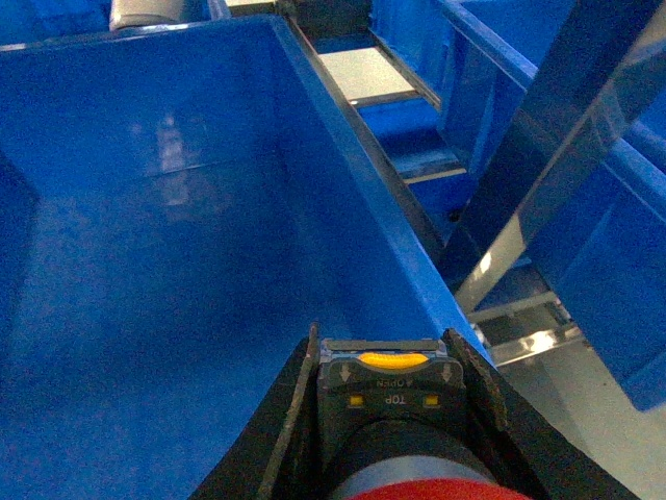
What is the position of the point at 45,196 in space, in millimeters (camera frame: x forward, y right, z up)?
(510, -365, 75)

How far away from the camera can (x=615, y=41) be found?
176mm

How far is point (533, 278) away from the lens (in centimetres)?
44.6

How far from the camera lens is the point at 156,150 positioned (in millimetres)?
514

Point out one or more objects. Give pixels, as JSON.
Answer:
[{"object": "red button", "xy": [416, 488]}]

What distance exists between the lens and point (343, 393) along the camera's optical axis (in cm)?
8.0

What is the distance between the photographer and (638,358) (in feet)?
1.132

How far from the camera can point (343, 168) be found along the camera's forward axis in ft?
0.987

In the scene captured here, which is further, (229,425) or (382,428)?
(229,425)

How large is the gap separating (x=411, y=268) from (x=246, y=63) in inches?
14.08

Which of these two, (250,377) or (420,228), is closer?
(250,377)

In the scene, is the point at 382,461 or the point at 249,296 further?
the point at 249,296

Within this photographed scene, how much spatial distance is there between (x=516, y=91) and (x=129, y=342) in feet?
1.458

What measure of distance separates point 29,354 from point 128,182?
238mm

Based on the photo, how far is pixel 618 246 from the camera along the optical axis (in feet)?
1.096

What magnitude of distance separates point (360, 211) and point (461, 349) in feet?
0.676

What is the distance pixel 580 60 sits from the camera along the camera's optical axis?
19.3 cm

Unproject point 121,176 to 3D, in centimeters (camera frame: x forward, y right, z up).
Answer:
(52.4, -27.8, 10.2)
